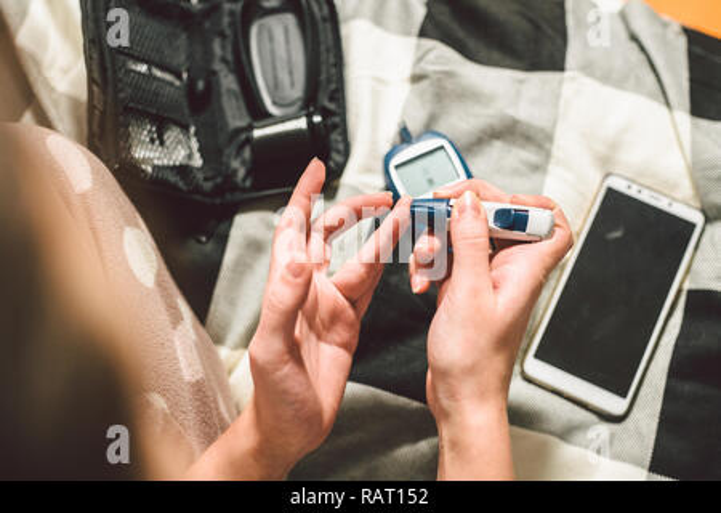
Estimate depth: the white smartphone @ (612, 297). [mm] About 510 millimetres.
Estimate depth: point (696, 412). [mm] About 497 millimetres.
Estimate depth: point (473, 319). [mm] About 410 millimetres.
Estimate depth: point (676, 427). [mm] About 496 millimetres.
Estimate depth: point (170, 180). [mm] About 503 millimetres.
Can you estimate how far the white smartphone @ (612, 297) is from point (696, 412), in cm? About 9 centimetres.
